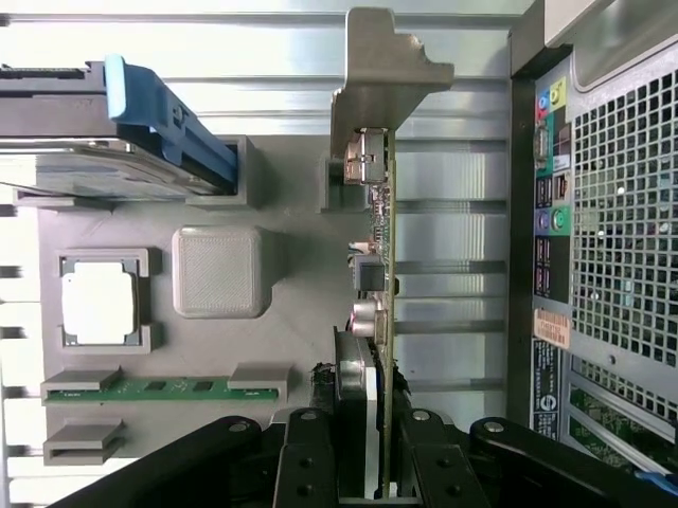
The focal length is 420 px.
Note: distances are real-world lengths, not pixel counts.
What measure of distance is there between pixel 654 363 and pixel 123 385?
0.901 ft

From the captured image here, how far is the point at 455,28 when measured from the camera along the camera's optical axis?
26.5 cm

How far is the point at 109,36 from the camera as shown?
0.264 metres

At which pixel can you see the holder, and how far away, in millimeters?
[261, 376], 255 millimeters

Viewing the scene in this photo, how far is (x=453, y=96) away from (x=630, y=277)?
154mm

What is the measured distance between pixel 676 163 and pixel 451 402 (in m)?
0.188

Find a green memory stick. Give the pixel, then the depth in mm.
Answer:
(160,389), 250 mm

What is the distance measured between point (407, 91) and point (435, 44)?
0.201m

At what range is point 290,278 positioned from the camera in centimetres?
26.8

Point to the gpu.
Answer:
(386, 211)

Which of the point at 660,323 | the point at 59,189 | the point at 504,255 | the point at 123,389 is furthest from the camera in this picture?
the point at 504,255

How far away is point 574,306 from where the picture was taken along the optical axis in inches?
8.48

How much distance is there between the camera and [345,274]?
268 millimetres

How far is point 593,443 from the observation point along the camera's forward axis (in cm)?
23.1

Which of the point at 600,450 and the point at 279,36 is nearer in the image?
the point at 600,450

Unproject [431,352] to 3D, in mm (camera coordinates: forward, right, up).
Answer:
(277, 62, -63)

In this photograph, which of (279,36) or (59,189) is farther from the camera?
(279,36)

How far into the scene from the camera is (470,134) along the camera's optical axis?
27.0 cm

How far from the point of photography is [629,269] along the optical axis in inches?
6.97

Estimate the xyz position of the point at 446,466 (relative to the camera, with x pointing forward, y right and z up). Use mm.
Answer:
(83, 22, -42)
